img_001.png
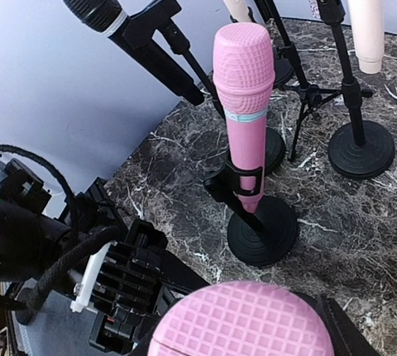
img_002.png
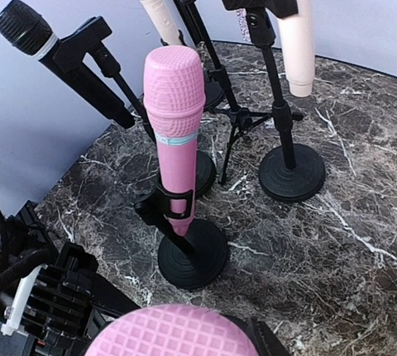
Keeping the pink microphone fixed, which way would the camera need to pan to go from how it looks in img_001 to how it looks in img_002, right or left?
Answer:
Right.
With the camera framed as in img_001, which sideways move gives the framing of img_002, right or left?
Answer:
Right.
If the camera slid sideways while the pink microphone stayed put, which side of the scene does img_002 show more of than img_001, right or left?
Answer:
Right.
